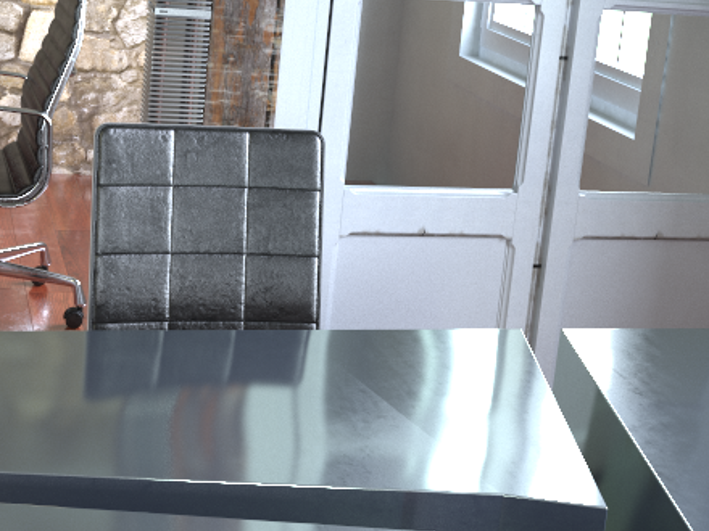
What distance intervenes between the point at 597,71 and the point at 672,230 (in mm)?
429

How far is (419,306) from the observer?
10.5 ft

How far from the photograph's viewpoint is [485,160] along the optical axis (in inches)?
123

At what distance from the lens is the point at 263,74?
290 cm

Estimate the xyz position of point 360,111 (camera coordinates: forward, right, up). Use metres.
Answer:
(3.01, 0.01, 0.33)

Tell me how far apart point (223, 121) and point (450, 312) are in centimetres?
70

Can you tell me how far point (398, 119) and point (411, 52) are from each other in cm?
15

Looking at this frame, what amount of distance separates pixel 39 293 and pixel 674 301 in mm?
2005

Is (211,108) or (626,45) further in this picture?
(626,45)

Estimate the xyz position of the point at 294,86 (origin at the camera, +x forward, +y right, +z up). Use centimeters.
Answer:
(294, -13, 37)

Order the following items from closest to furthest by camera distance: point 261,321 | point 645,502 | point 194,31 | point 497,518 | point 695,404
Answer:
1. point 497,518
2. point 645,502
3. point 695,404
4. point 261,321
5. point 194,31

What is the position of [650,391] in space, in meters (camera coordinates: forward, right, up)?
(2.26, 0.46, -0.19)

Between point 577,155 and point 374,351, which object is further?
point 577,155

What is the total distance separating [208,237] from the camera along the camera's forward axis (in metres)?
2.61

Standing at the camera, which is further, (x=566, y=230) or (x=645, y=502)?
(x=566, y=230)

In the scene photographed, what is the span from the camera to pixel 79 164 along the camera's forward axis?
231 inches

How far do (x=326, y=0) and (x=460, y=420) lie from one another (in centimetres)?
115

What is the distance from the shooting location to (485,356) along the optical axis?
2338 mm

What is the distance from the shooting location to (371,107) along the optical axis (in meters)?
3.01

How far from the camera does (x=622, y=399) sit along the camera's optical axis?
222cm

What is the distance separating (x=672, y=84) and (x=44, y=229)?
8.62 feet

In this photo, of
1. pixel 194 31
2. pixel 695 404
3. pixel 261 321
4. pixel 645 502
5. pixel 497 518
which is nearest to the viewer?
pixel 497 518

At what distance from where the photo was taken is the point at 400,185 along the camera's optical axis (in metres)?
3.09
